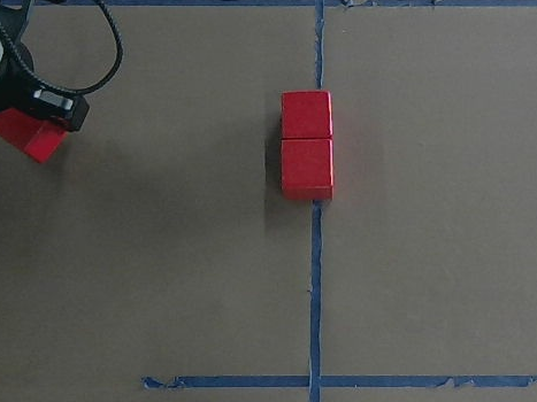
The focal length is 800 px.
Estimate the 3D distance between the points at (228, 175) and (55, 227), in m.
0.18
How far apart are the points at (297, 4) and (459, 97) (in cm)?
20.6
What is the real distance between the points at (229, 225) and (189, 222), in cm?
4.1
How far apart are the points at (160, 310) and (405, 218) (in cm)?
25.7
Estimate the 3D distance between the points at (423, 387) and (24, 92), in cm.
45.0
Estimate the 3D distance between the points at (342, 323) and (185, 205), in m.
0.20
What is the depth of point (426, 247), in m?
0.80
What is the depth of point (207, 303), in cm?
78.1
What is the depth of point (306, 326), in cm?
77.4
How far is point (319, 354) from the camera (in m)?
0.76
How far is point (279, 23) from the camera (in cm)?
89.0
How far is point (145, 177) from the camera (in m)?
0.83
